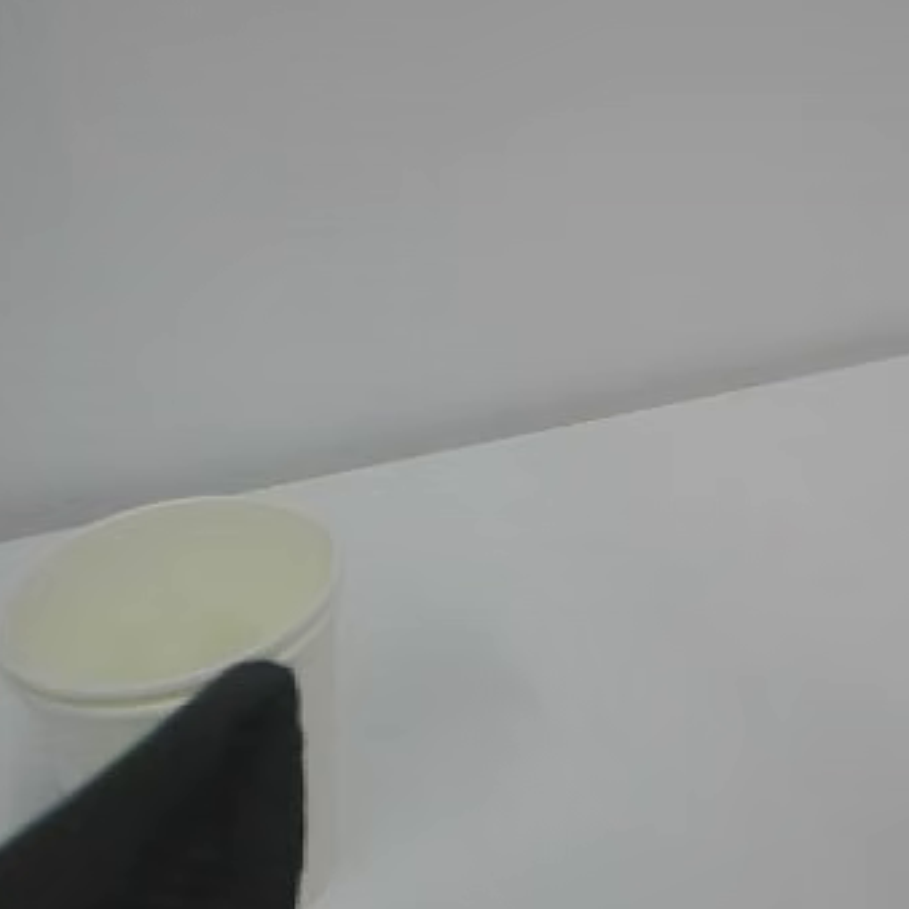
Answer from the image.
1. Is the paper cup at column 170, row 610 on the left or right of the gripper as seen in the photo?
Left.
2. How far is the paper cup at column 170, row 610 beyond where the jaws currently end, along the gripper axis?
17.0 cm.
